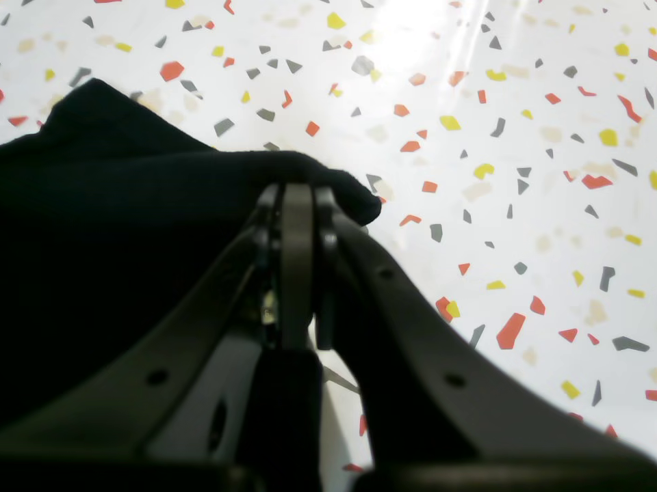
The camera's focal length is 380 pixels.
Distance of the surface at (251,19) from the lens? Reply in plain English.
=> The distance from the camera to the surface at (251,19) is 227 millimetres.
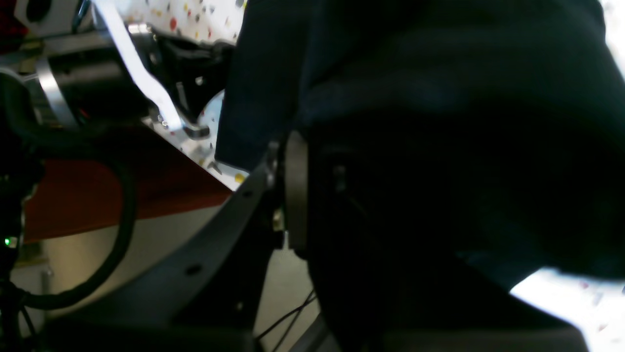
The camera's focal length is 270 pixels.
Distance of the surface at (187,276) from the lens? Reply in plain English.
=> The distance from the camera to the surface at (187,276) is 55 millimetres.
